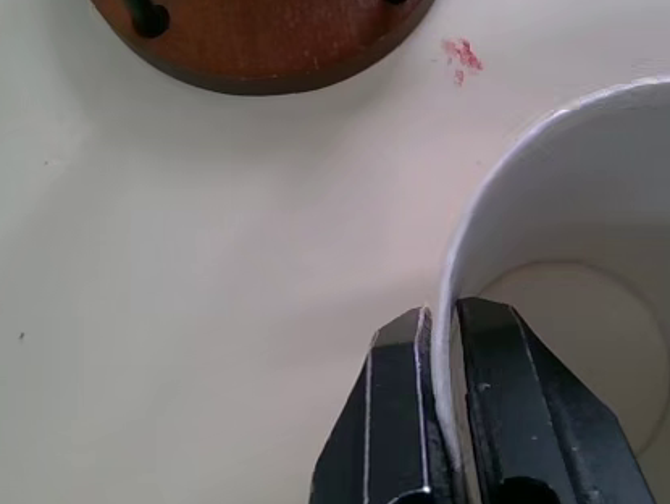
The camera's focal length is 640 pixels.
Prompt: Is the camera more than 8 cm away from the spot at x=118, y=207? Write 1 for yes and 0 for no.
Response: 1

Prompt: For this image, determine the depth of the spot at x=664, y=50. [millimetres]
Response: 154 mm

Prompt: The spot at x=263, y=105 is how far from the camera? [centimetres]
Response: 15.4 cm

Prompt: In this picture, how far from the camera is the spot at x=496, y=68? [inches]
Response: 6.1 in

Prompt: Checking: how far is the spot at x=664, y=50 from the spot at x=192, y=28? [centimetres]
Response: 11.5 cm

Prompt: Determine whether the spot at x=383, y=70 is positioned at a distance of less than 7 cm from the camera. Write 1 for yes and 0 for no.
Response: 0

